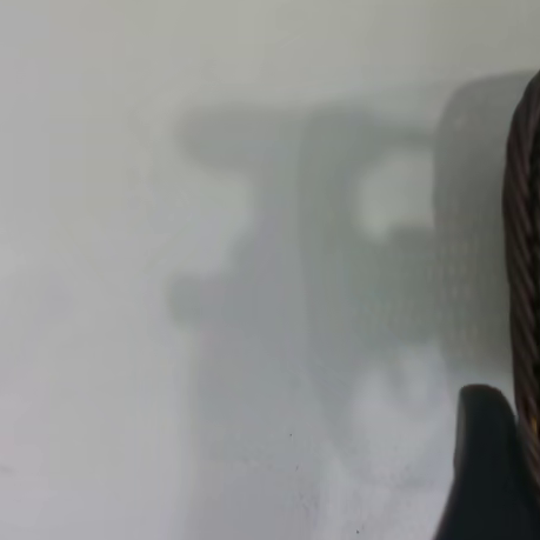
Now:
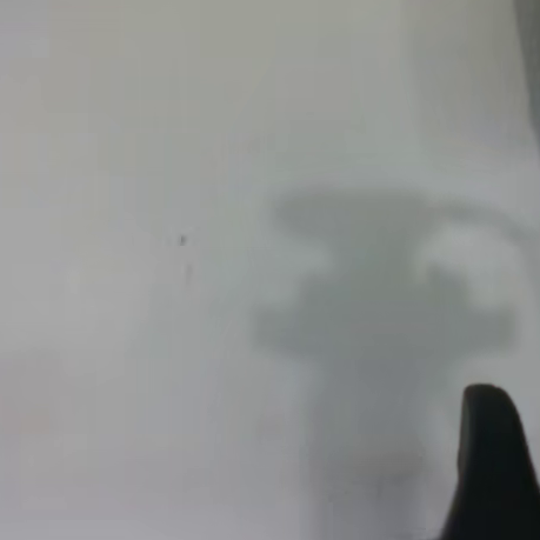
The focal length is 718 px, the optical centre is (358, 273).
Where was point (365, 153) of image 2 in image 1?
[229, 361]
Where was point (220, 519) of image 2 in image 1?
out of view
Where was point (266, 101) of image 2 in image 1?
[102, 285]
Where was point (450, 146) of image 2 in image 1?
[337, 361]
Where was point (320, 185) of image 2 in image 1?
[166, 397]
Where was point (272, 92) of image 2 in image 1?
[111, 273]
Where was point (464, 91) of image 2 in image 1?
[360, 295]
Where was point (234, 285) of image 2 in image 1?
[38, 519]
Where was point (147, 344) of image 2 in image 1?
out of view
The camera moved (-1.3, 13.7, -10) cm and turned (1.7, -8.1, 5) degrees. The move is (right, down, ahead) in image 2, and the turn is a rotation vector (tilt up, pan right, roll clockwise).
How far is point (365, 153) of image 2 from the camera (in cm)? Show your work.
In image 1: (229, 361)
Lens distortion: small
Corrected for the turn = (229, 361) rotated by (-1.7, 8.1, -5) degrees = (340, 388)
Parallax in y = 388 - 153 = 235 px
Pixels from centre = 388 - 273 = 115 px
Depth = (focal length * move down - pixels from centre * move ahead) / parallax = (718 * 13.7 - 115 * (-10)) / 235 = (9836.6 - (-1150)) / 235 = 10986.6 / 235 = 46.8 cm
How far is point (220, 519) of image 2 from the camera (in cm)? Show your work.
In image 1: out of view, so can't triangulate
Depth: about 48.4 cm
